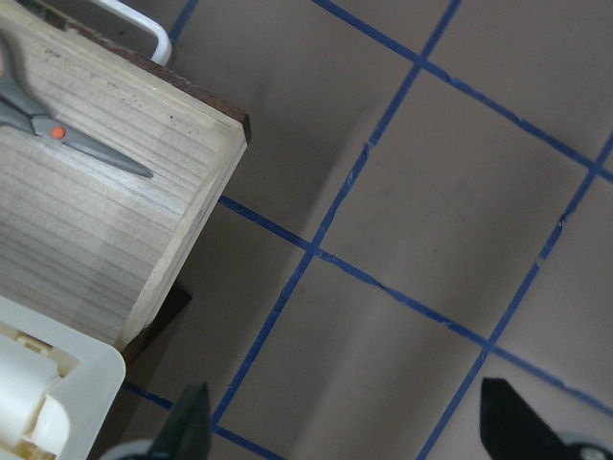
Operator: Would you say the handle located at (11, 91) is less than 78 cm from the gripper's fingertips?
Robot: Yes
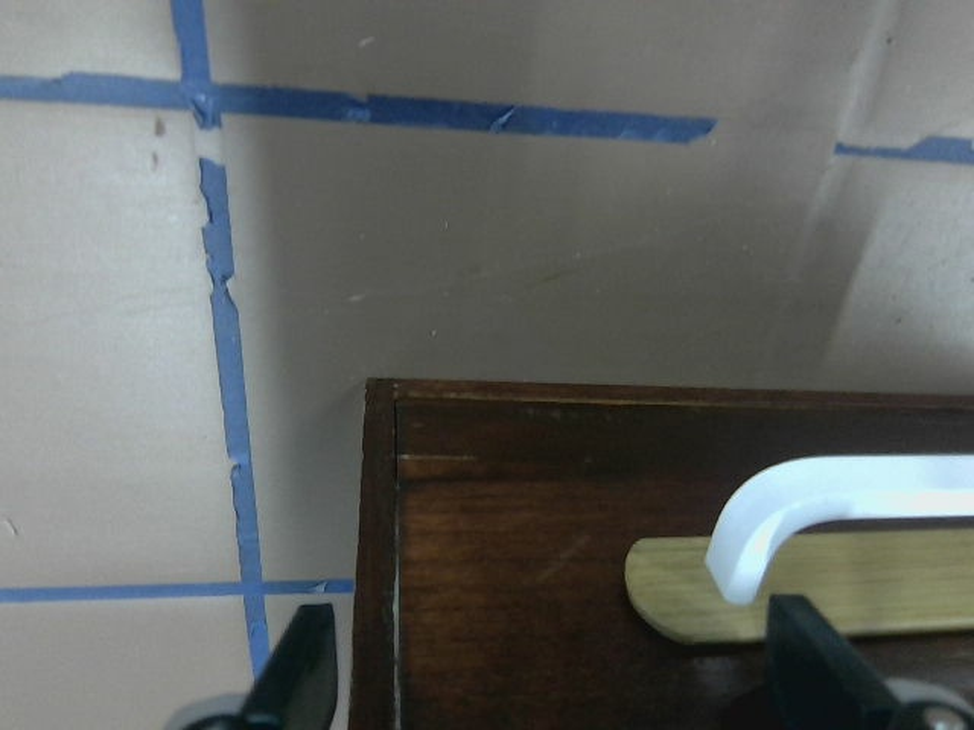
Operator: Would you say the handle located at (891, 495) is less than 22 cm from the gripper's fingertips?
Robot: Yes
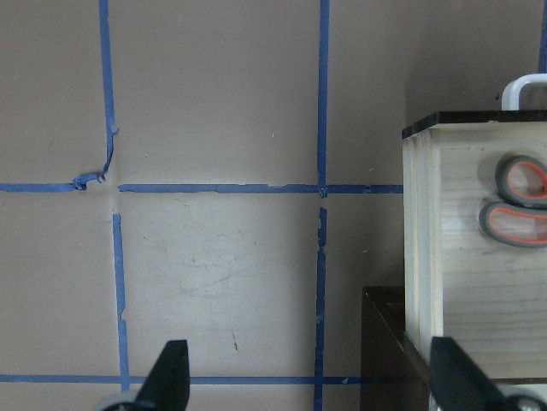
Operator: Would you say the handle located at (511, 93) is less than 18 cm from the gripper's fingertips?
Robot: No
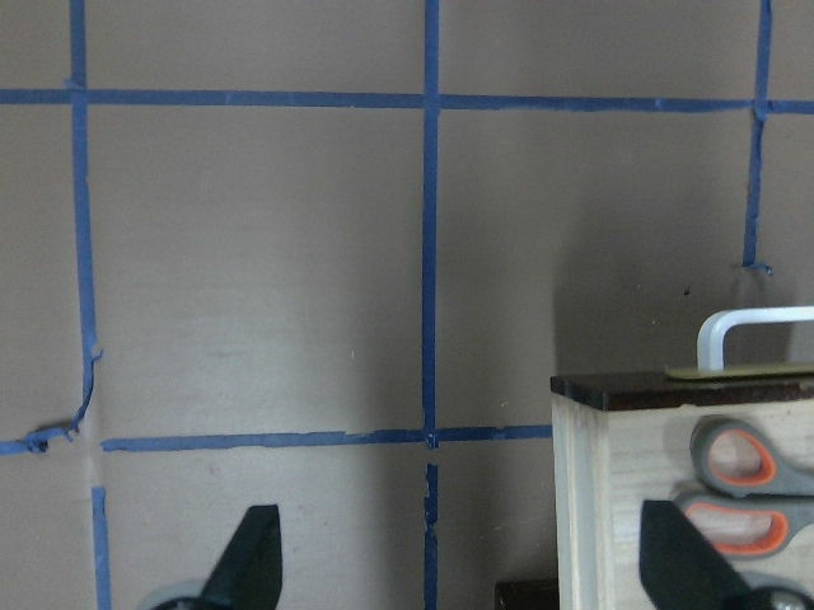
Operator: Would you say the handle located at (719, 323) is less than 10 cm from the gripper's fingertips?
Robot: No
